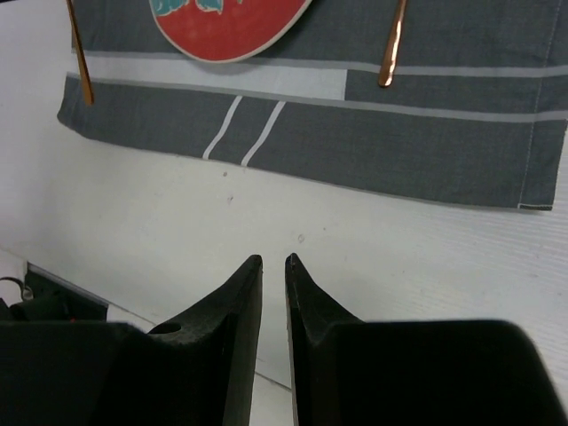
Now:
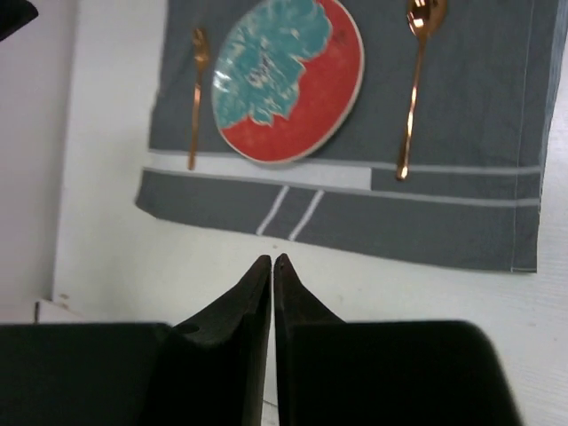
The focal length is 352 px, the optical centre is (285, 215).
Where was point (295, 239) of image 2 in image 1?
[249, 164]
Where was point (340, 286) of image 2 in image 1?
[301, 223]
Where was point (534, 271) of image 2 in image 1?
[549, 208]
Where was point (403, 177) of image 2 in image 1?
[388, 83]
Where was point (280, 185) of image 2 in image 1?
[232, 95]
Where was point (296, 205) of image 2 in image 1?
[251, 121]
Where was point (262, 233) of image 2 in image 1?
[209, 157]
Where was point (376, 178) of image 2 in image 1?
[353, 84]
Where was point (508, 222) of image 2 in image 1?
[522, 143]
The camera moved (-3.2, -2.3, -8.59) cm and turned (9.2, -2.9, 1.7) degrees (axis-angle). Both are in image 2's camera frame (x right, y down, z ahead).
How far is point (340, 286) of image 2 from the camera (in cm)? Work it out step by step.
In image 1: (301, 223)
Lens distortion: small
Corrected for the turn = (301, 223) rotated by (-9.2, 2.9, -1.7) degrees = (320, 280)
Disparity in x = 320 - 340 = -20 px
Pixels from centre = 320 - 285 = 35 px
Depth = (focal length * move right - pixels from centre * move ahead) / disparity = (352 * (-3.2) - 35 * (-8.59)) / (-20) = (-1126.4 - (-300.65)) / (-20) = -825.75 / (-20) = 41.3 cm
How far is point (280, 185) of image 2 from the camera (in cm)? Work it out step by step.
In image 1: (232, 95)
Lens distortion: small
Corrected for the turn = (232, 95) rotated by (-9.2, 2.9, -1.7) degrees = (249, 157)
Disparity in x = 249 - 280 = -31 px
Pixels from centre = 249 - 285 = -36 px
Depth = (focal length * move right - pixels from centre * move ahead) / disparity = (352 * (-3.2) - (-36) * (-8.59)) / (-31) = (-1126.4 - 309.24) / (-31) = -1435.64 / (-31) = 46.3 cm
